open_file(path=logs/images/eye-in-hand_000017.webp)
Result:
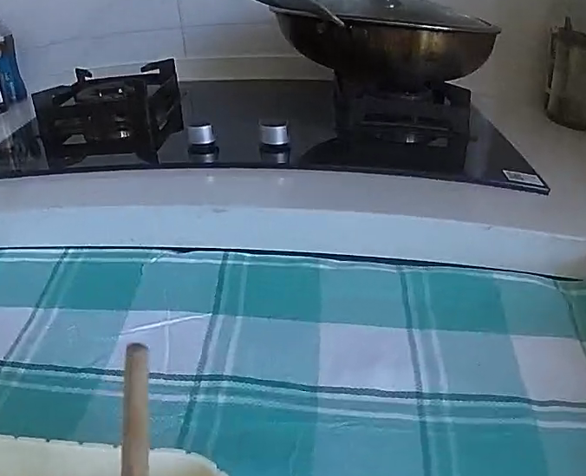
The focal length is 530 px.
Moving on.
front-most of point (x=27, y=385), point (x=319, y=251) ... point (x=27, y=385)
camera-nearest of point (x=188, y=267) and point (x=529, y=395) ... point (x=529, y=395)
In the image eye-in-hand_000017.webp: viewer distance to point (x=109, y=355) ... 0.404 metres
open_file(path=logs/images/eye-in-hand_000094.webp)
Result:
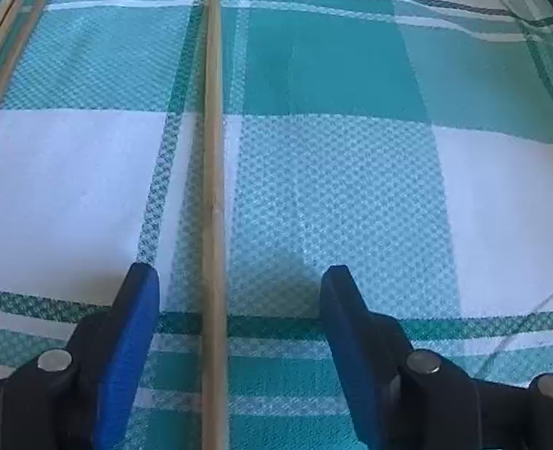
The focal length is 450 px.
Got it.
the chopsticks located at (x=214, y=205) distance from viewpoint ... 0.140 metres
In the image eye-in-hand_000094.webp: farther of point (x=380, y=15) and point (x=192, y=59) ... point (x=380, y=15)
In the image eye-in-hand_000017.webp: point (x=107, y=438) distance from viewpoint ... 0.332 metres
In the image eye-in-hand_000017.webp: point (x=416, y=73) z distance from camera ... 0.642 metres
